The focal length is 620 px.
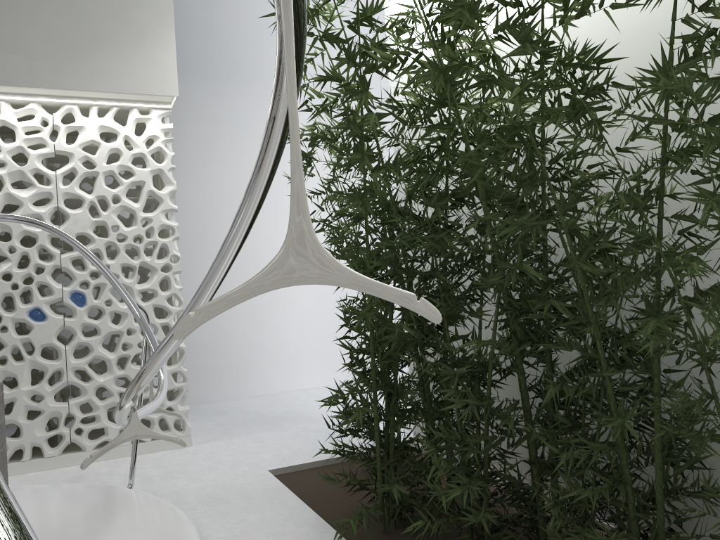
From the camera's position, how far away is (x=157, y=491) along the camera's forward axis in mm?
4446

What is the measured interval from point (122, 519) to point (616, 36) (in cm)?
371

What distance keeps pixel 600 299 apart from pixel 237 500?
2.81 metres

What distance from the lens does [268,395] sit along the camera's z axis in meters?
8.18

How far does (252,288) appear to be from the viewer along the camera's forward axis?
0.96 metres

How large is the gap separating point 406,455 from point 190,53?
6.43 metres

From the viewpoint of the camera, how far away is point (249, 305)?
830 cm

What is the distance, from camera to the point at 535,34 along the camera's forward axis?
297 cm

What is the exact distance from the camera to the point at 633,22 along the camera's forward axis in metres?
3.06

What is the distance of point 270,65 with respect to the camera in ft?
28.1

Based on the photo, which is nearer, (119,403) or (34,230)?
(119,403)

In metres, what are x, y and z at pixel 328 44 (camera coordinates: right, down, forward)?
(-0.46, -3.23, 8.95)

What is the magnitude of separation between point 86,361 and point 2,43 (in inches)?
104

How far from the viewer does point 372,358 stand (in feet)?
11.5

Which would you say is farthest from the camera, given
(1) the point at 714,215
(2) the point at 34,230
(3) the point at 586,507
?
(2) the point at 34,230

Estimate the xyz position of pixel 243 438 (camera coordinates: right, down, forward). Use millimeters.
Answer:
(-1099, 1591, 5890)

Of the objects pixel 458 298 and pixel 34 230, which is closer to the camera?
pixel 458 298

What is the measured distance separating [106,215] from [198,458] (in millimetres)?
2265

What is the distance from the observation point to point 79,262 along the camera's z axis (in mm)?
6436

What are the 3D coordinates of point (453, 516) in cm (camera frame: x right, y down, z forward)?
(48, 126, 318)

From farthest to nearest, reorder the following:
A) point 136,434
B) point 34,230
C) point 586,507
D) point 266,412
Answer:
point 266,412
point 34,230
point 586,507
point 136,434

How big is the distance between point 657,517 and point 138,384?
2.14 metres
